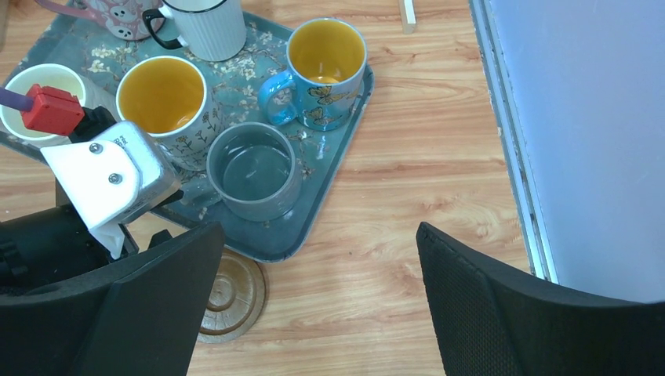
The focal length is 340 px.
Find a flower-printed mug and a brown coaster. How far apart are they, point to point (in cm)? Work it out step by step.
Flower-printed mug: pixel (125, 27), depth ≈ 44.2 cm
Brown coaster: pixel (234, 309), depth ≈ 38.6 cm
Gap across the image ≈ 38.7 cm
Depth gap = 44.2 − 38.6 = 5.6 cm
Straight-line distance = √(gap across the image² + depth gap²) = √(38.7² + 5.6²) = 39.1 cm
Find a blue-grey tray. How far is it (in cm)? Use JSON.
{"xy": [77, 45], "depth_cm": 47.1}
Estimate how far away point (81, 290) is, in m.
0.071
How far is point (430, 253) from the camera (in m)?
0.130
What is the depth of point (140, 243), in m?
0.409
